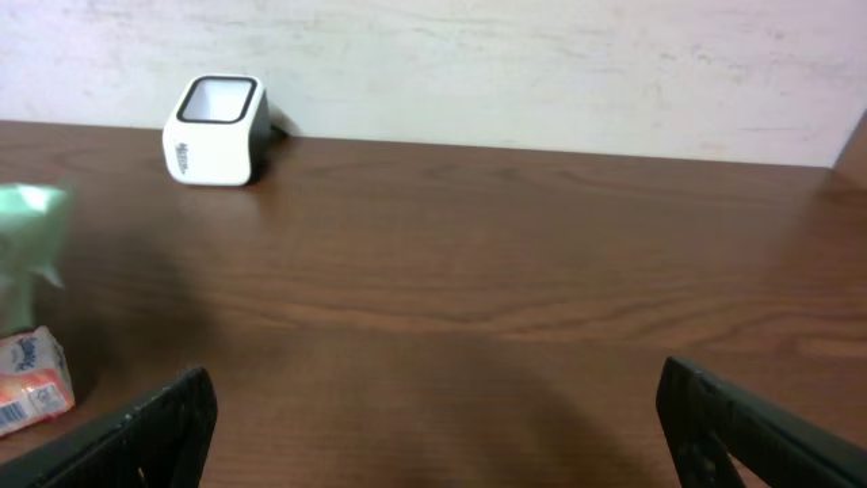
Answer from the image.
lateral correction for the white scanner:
left
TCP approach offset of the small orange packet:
11.0 centimeters
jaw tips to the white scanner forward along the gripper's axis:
36.9 centimeters
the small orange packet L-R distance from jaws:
21.7 centimeters left
